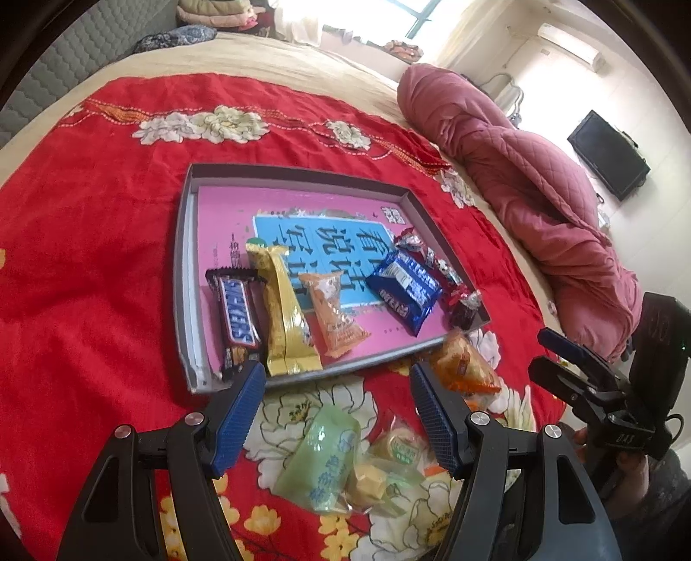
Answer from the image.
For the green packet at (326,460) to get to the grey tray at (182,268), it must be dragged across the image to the left.
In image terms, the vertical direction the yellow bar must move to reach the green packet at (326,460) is down.
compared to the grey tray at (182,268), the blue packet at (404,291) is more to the right in this shot.
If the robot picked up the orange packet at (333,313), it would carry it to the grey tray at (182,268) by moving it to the left in the frame.
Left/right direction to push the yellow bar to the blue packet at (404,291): right.
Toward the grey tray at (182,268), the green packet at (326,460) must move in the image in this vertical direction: up.
